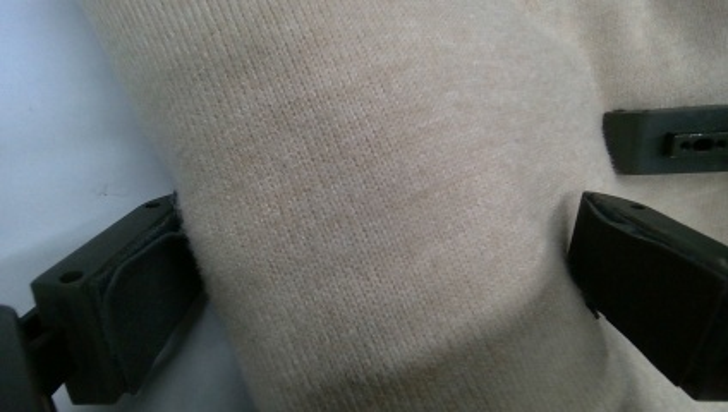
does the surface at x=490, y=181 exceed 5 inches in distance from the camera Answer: No
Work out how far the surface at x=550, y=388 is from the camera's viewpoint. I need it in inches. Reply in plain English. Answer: Judging by eye, the surface at x=550, y=388 is 2.6 inches from the camera.
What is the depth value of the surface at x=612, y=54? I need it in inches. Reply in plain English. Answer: Along the camera's viewing axis, the surface at x=612, y=54 is 5.2 inches out.
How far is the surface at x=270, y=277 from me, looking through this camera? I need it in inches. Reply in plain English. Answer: The camera sees the surface at x=270, y=277 at a depth of 2.4 inches.
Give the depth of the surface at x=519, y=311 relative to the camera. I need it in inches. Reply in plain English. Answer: The estimated depth of the surface at x=519, y=311 from the camera is 2.7 inches.
